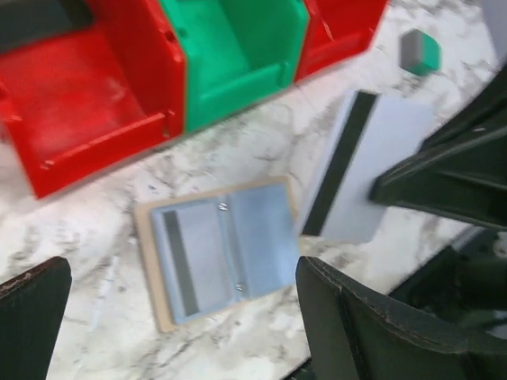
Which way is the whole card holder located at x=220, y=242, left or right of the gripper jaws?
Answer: Right.
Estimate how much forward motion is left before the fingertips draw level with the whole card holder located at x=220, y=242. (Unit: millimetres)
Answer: Approx. 118 mm.
